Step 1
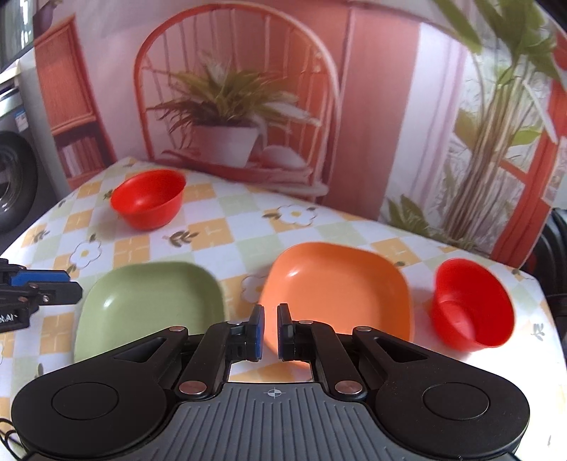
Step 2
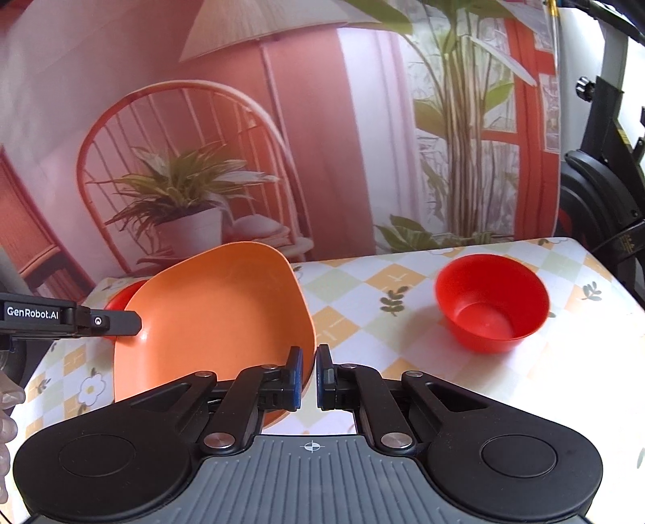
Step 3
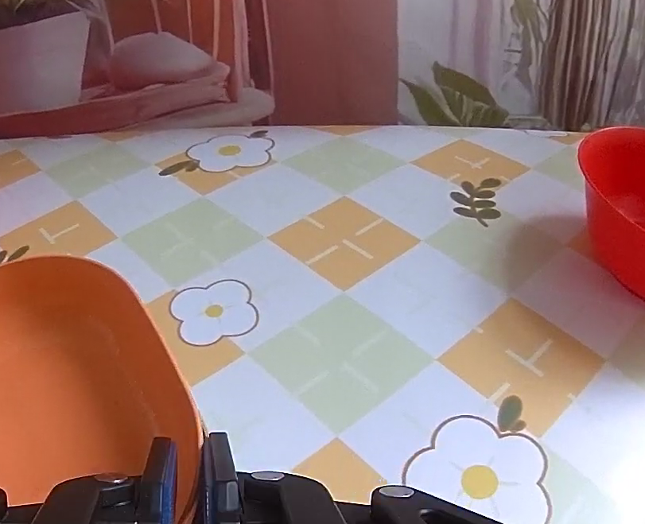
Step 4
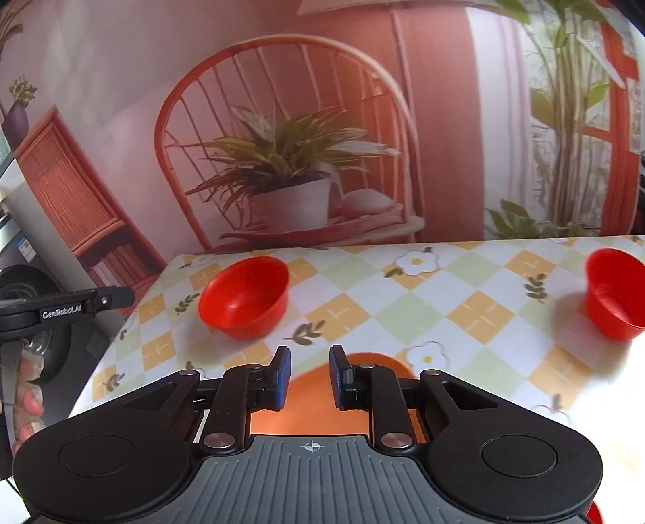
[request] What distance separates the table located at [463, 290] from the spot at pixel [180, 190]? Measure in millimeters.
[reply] approx. 482 millimetres
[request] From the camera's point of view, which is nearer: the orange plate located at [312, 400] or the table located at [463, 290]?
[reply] the orange plate
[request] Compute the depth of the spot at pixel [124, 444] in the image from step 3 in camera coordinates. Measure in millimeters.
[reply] approx. 164 millimetres
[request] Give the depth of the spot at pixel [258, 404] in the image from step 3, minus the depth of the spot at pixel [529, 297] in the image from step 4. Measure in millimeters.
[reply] -41 millimetres
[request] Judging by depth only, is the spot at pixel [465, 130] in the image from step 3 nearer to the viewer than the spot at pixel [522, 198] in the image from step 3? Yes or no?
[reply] no
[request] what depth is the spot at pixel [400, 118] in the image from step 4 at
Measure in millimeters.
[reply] approx. 380 millimetres
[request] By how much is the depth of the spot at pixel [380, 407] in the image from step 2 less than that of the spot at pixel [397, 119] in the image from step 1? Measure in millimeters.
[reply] 307 millimetres
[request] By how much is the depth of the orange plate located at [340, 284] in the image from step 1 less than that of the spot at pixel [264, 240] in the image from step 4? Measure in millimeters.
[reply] 280 millimetres
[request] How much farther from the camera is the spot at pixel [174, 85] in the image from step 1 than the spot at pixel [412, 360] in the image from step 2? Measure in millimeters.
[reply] 151 millimetres
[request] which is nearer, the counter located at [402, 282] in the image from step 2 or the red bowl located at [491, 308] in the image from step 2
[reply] the red bowl
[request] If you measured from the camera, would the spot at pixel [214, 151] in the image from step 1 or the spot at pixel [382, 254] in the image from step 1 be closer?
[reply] the spot at pixel [382, 254] in the image from step 1
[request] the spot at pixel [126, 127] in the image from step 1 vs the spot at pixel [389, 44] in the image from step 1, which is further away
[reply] the spot at pixel [126, 127] in the image from step 1
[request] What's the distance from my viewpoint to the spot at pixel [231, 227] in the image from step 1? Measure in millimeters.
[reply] approx. 369 millimetres
